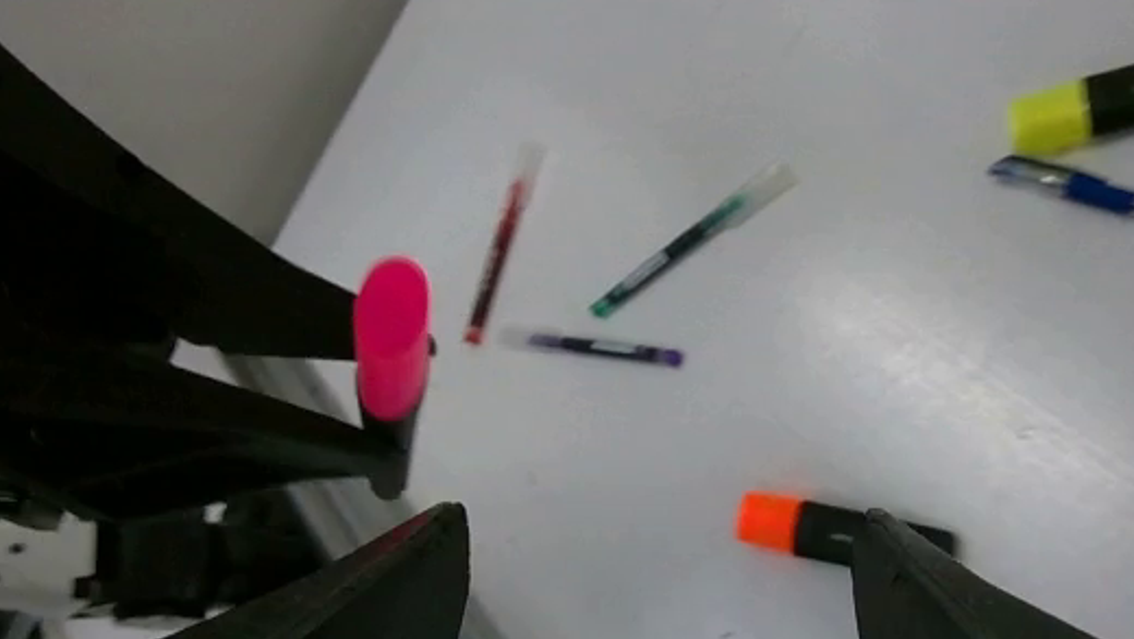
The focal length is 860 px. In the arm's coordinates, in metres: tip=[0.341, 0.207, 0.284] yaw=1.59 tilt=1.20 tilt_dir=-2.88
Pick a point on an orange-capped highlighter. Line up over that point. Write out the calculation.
Orange-capped highlighter: pixel (831, 528)
Going straight down, the gripper lands at: (996, 597)
Offset right in the picture ≈ -0.068 m
Offset up in the picture ≈ 0.031 m
Picture right, in the arm's axes = (cos(yaw), sin(yaw)) = (cos(1.59), sin(1.59)) = (-0.019, 1.000)
Picture up, in the arm's axes = (-sin(yaw), cos(yaw)) = (-1.000, -0.019)
Move = offset right * picture right + offset up * picture up = -0.068 * (-0.019, 1.000) + 0.031 * (-1.000, -0.019) = (-0.030, -0.069) m
New position = tip + move = (0.341, 0.207) + (-0.030, -0.069) = (0.311, 0.138) m
Length of the move = sqrt((-0.030)^2 + (-0.069)^2) = 0.075 m
Lined up to begin with (within 0.02 m)? 0.075 >= 0.02, so no
